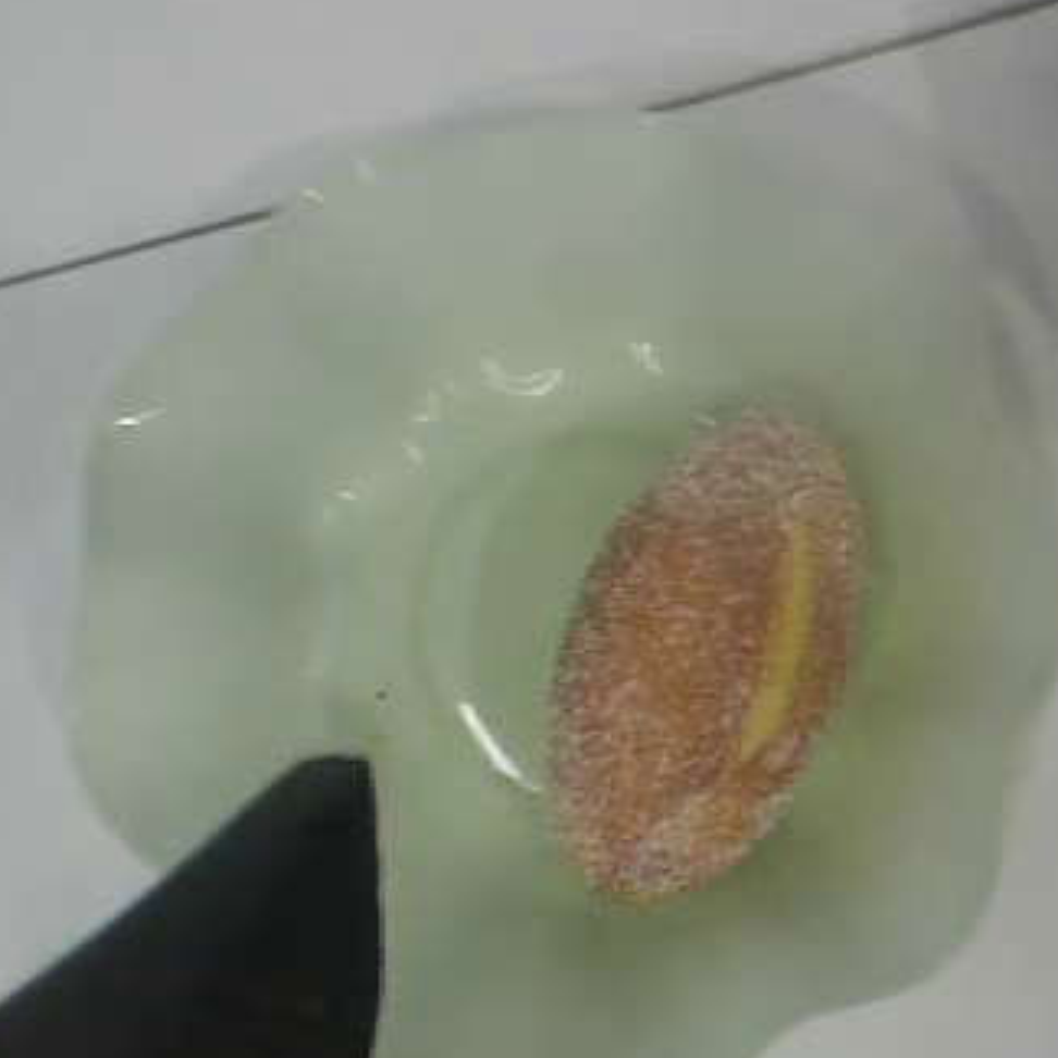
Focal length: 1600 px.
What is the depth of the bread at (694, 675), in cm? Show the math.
Real span ≈ 11.0 cm
Opposite edges: (595, 884), (810, 433)
Apparent span = √((810 − 595)² + (884 − 433)²) = 500 px
Distance from the camera = focal length × real span / apparent span = 1600 × 11.0 / 500 = 35.2 cm
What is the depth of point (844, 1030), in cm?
37.5
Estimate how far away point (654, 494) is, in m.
0.346
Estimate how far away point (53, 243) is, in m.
0.422
